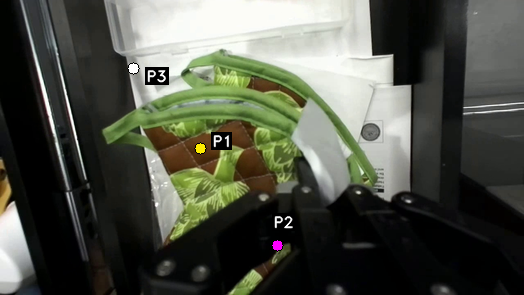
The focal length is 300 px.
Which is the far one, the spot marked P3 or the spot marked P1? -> spot marked P3
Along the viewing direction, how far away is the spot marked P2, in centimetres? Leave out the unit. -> 12.3
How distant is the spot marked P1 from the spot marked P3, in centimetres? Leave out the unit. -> 14.7
